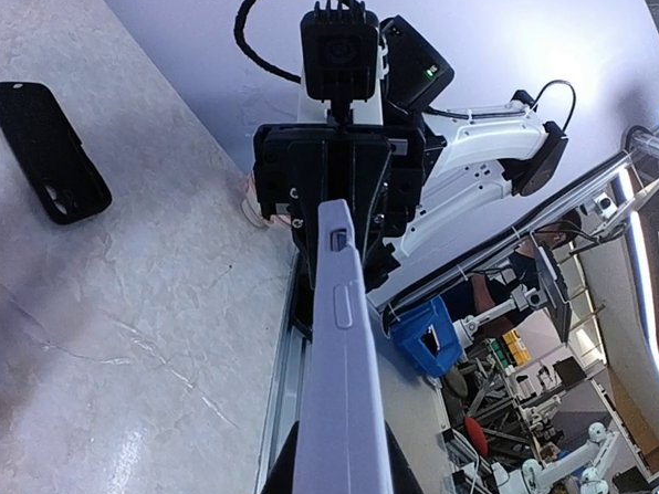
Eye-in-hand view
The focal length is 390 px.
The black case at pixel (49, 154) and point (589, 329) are 5.634 metres apart.
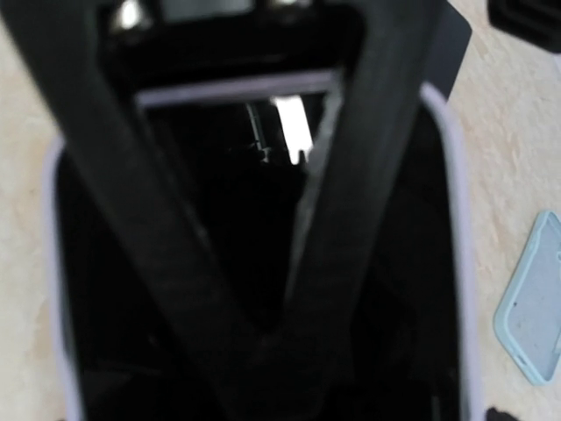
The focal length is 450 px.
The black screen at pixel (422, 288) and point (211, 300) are 0.037 metres apart.
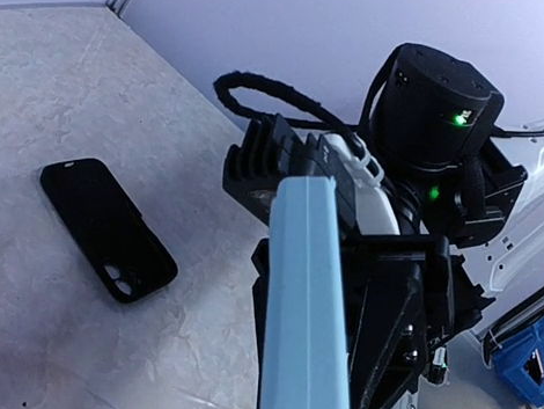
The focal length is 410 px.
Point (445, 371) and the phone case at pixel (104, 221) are 0.528 metres apart.
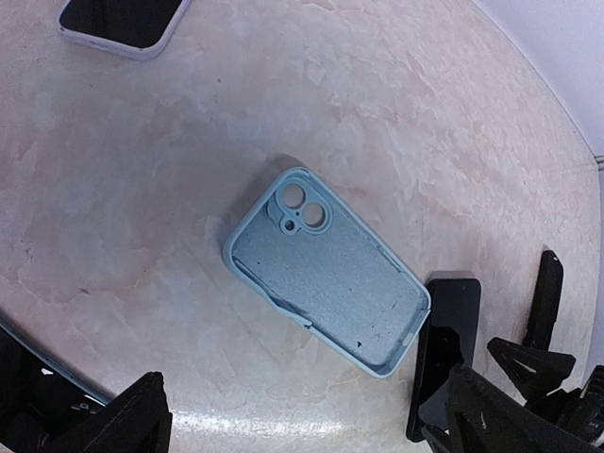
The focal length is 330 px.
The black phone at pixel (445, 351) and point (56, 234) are 0.294 metres apart.
